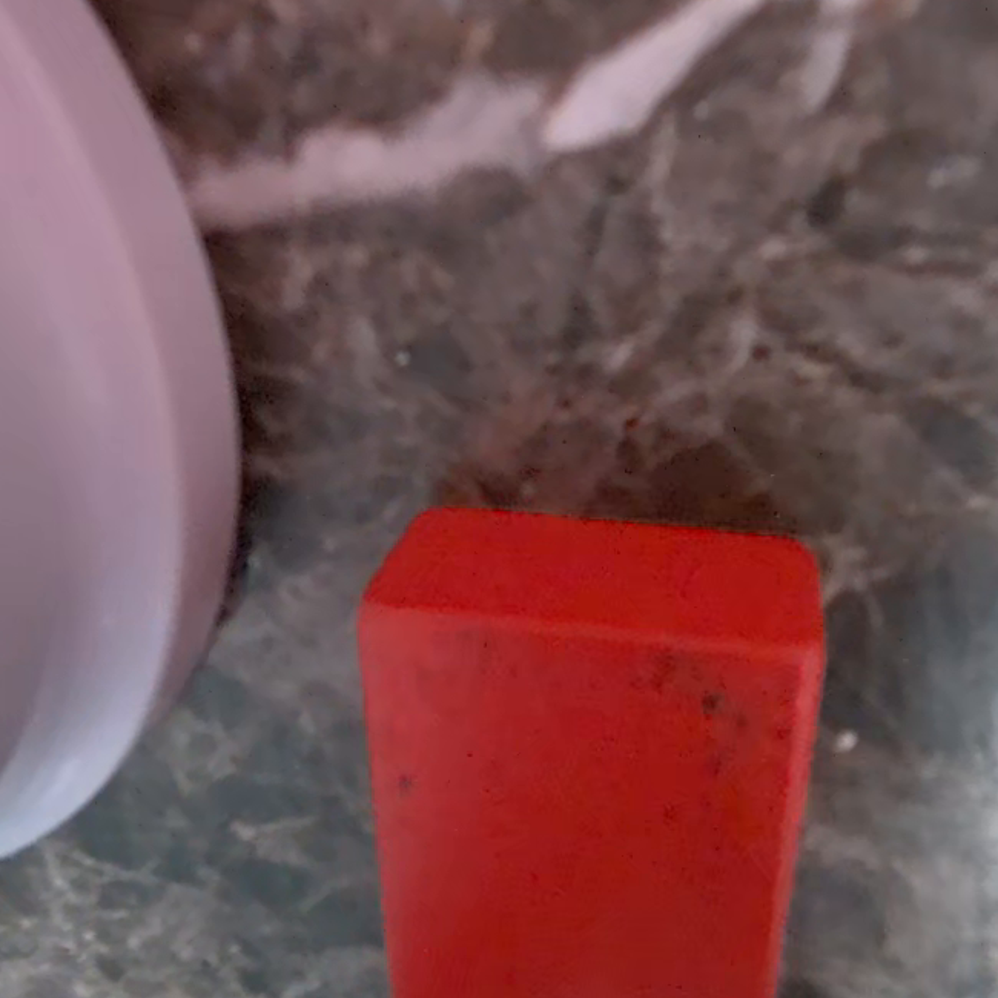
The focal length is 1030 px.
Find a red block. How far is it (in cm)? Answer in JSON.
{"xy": [590, 664], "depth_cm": 6.4}
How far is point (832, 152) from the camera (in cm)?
6.3
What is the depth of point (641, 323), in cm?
6.9
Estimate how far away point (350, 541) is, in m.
0.080
